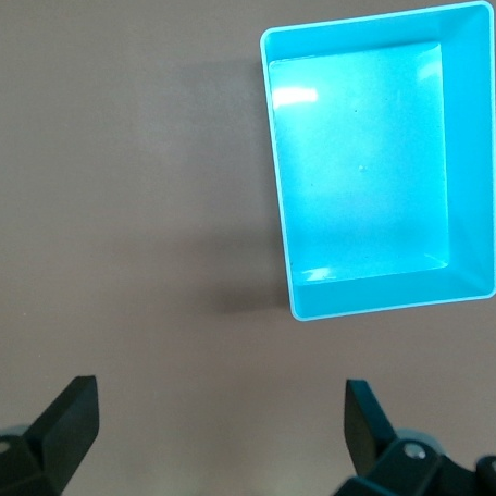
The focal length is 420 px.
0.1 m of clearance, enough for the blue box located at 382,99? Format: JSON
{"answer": false}

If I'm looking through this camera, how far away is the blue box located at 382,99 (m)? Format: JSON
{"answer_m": 0.537}

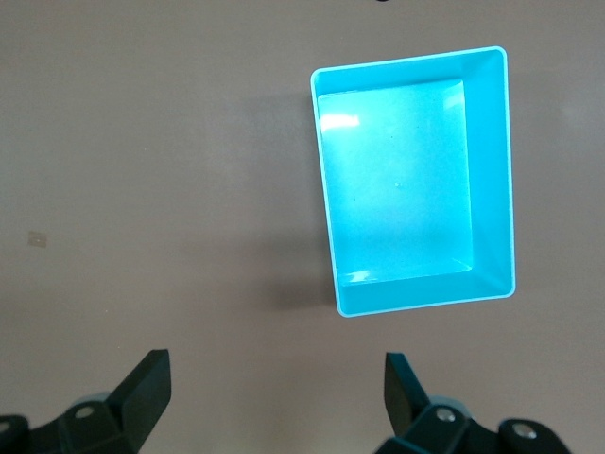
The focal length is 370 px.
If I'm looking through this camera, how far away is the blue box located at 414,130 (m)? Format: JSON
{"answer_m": 0.551}

